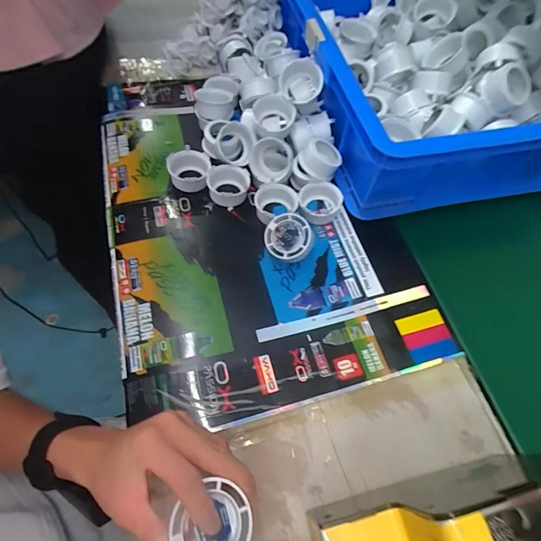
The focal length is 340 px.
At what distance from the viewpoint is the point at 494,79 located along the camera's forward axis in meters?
0.391

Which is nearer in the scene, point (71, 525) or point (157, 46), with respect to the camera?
point (71, 525)

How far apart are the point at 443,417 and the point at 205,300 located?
27.2 cm

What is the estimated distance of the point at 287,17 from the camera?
57.8cm

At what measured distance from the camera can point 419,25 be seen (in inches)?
20.01

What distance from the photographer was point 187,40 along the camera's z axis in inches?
23.84

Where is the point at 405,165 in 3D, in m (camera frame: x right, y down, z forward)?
(0.145, -0.113, 0.370)

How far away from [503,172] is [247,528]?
1.567 ft

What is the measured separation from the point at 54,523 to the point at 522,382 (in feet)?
2.479

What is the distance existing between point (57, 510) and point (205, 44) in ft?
2.278

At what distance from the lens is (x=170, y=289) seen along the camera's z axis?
38.6cm

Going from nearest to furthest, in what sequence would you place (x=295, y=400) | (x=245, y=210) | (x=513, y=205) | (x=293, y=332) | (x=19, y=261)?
1. (x=295, y=400)
2. (x=293, y=332)
3. (x=245, y=210)
4. (x=513, y=205)
5. (x=19, y=261)

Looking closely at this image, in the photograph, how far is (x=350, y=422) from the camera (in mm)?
335

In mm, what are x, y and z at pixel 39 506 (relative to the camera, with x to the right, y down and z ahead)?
(-251, 257, 374)

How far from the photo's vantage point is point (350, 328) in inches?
15.07

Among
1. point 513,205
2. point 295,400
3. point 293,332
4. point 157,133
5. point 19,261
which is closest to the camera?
point 295,400

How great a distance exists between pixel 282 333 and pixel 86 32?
20.15 inches

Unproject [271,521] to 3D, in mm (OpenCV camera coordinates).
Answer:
(1, 214, 293)

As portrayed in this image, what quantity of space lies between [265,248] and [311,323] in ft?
0.353

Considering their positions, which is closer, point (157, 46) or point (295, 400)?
point (295, 400)

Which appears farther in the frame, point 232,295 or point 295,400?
point 232,295

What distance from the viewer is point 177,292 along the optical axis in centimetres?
38.6

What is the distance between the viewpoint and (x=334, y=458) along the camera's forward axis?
31.9 cm
